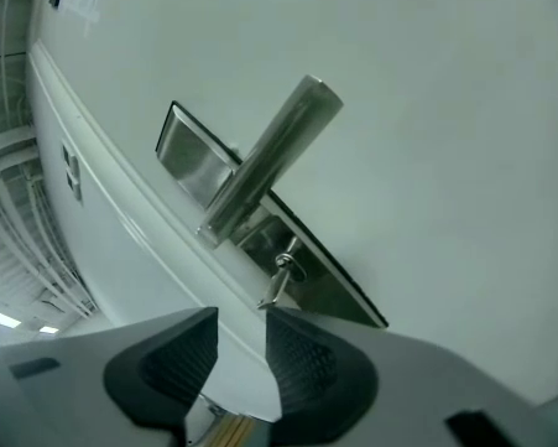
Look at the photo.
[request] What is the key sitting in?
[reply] The key is in the lock on the metal plate, next to the door handle.
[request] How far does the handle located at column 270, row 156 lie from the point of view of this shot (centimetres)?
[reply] Roughly 8.5 cm from the viewpoint.
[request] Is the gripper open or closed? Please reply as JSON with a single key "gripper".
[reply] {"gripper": "open"}
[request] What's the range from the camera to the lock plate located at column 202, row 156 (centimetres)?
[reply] Depth: 16.0 cm.
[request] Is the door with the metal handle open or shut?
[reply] Shut
